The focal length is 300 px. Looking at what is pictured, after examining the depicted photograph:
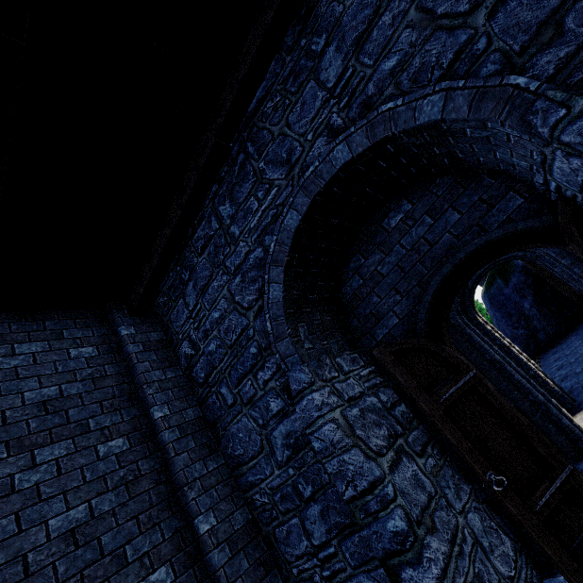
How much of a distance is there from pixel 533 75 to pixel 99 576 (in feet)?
18.6

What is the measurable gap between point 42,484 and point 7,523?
1.21 ft

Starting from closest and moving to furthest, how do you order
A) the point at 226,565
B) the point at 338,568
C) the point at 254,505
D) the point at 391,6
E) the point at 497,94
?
1. the point at 497,94
2. the point at 391,6
3. the point at 338,568
4. the point at 226,565
5. the point at 254,505

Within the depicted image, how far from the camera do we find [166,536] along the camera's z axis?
11.3 feet

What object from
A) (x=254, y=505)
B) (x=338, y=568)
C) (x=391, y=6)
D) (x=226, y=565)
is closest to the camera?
(x=391, y=6)

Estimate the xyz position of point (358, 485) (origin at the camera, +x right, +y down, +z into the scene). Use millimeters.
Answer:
(610, 1771, 2746)

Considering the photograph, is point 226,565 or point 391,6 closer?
point 391,6

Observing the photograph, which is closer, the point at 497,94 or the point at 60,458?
the point at 497,94

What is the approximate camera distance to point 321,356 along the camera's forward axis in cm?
370

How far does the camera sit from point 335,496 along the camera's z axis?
3.16 metres

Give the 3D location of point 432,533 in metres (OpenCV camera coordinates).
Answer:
(1.24, 2.12, 2.62)

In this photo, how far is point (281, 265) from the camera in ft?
11.6

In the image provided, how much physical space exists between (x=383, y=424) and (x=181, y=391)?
9.88ft

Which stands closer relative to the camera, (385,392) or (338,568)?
(338,568)

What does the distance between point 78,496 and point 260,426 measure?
2.05 meters

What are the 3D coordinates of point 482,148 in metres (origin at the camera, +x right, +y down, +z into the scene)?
(1.77, -1.32, 2.79)

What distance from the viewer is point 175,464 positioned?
3870mm

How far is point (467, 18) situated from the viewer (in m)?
2.44

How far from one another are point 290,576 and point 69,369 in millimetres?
3854

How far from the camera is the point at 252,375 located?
13.0 feet

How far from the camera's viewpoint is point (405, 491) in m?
2.81

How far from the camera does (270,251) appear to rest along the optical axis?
366cm

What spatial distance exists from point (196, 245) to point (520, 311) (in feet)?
50.3
